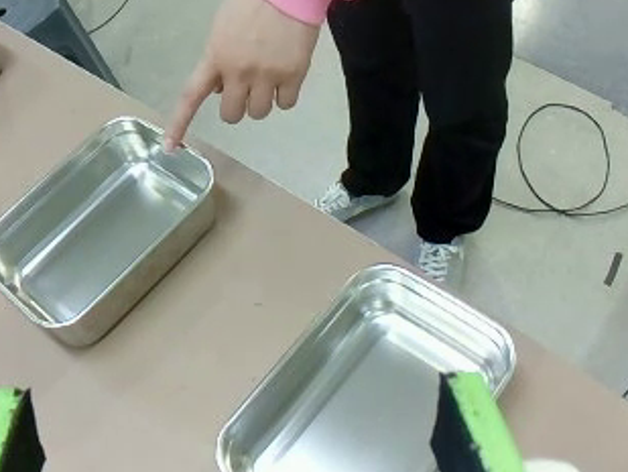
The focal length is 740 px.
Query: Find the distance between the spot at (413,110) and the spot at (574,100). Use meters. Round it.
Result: About 0.59 meters apart.
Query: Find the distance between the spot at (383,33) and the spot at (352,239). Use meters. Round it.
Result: About 0.70 meters apart.
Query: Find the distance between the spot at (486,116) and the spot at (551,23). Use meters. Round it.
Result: About 0.92 meters apart.
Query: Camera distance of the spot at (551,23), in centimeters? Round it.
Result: Somewhere near 194 centimeters.
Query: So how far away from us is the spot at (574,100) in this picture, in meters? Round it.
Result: That's 1.78 meters.
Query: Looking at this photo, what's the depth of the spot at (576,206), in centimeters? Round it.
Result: It's roughly 162 centimeters from the lens.
